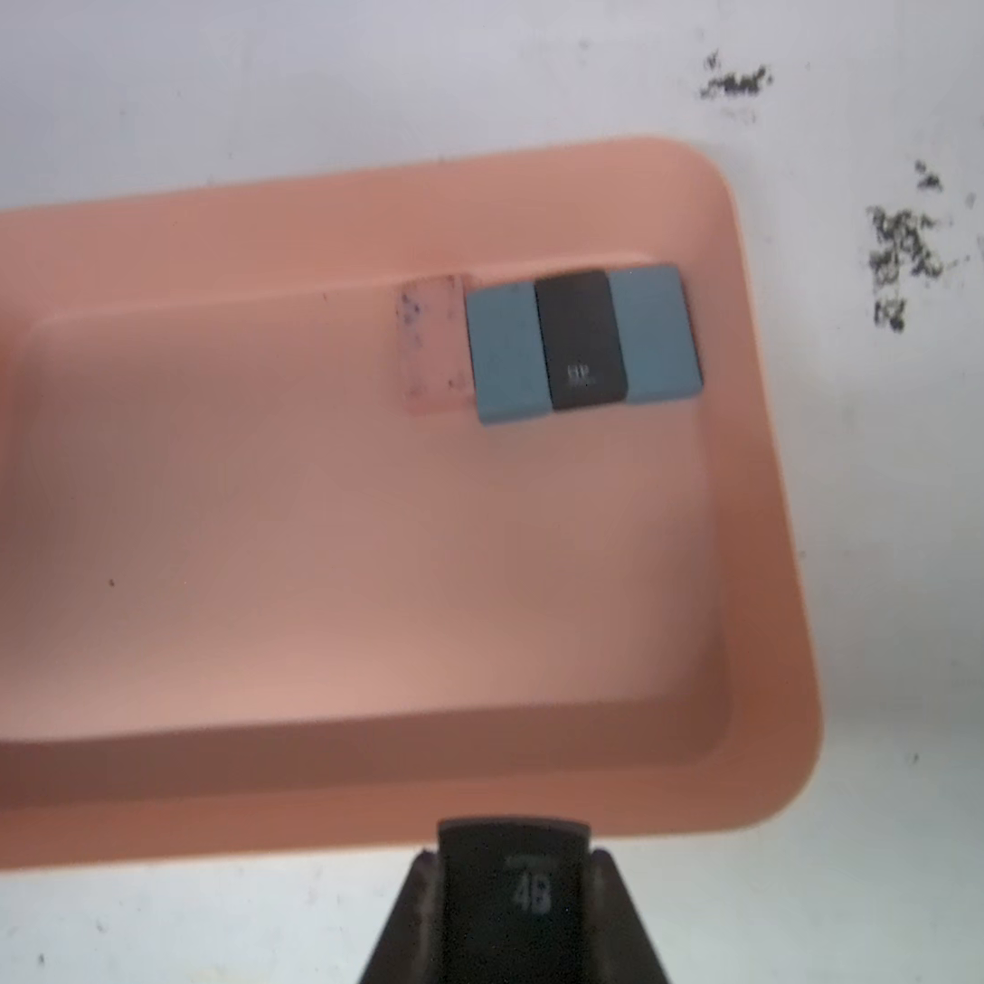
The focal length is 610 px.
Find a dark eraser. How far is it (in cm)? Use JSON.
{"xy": [574, 299], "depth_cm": 20.9}
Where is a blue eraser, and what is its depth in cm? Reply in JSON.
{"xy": [658, 352], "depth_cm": 20.4}
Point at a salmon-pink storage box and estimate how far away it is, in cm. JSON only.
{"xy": [206, 604], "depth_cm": 20.4}
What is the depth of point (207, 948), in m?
0.18
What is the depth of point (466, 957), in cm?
8.3
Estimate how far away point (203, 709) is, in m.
0.20
